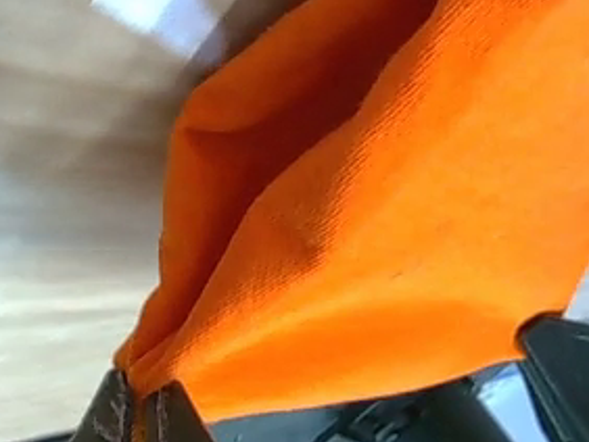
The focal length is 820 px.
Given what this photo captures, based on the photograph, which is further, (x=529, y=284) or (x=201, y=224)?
(x=529, y=284)

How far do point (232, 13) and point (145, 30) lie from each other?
1.7cm

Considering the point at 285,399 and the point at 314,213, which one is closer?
the point at 314,213

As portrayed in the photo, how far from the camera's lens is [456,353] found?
0.894 ft

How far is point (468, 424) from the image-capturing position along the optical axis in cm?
49.0

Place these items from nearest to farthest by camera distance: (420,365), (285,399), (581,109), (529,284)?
(285,399) < (581,109) < (420,365) < (529,284)

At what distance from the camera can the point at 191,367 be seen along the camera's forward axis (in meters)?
0.145

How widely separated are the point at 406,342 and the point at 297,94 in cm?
10.9

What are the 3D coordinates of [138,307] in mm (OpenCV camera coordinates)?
(-39, 22, 202)

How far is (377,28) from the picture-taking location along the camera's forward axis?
145 mm

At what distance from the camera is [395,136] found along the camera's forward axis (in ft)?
0.467

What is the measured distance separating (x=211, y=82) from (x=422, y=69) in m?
0.034

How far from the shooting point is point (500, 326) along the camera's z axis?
291 millimetres

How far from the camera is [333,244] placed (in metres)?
0.145

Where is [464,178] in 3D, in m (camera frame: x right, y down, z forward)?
(0.039, -0.010, 0.202)

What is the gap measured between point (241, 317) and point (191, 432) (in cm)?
3.7

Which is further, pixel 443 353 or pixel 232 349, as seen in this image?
pixel 443 353

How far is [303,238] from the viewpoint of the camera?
143 mm

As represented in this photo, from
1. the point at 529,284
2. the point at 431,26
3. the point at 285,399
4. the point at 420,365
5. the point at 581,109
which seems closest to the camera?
the point at 431,26

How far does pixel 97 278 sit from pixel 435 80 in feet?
0.273

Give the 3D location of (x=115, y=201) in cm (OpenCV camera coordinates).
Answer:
(-3.5, -0.4, 15.9)

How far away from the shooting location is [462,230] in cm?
22.2

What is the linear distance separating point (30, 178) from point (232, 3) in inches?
1.75
